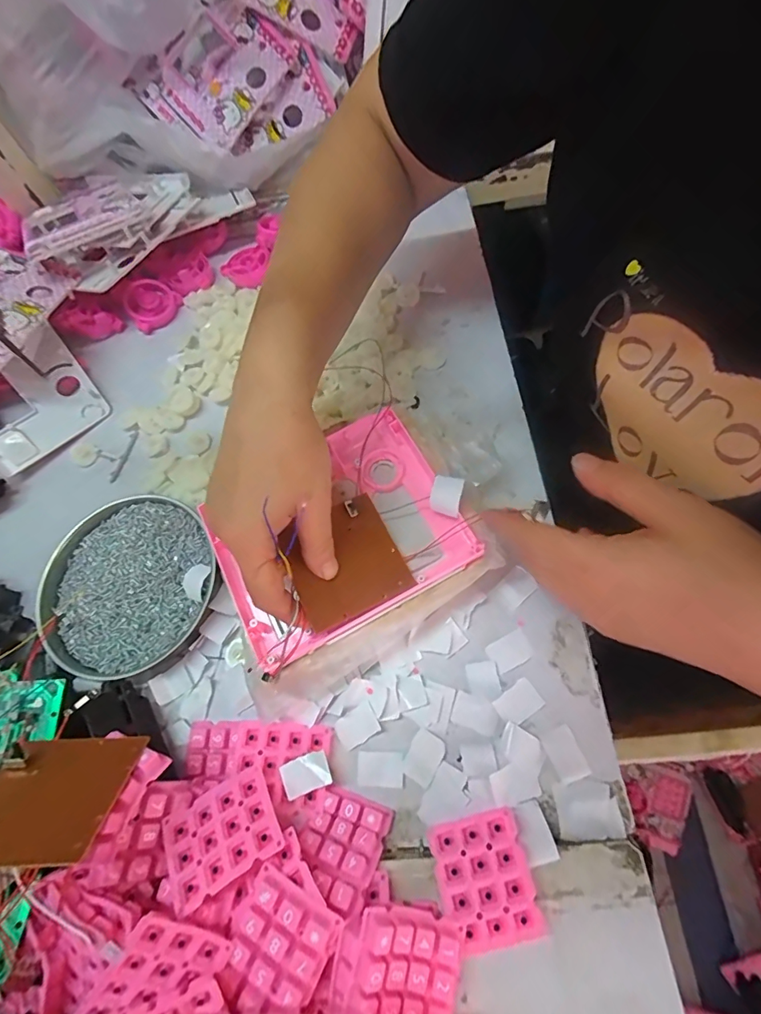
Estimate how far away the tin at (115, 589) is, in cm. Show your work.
Edge pixels: (134, 496), (134, 680)
Actual span ≈ 14.4 cm
Span in pixels = 680 - 496 = 184 px
Focal length ≈ 450 px
Depth = focal length * actual span / span in pixels = 450 * 14.4 / 184 = 35.2 cm
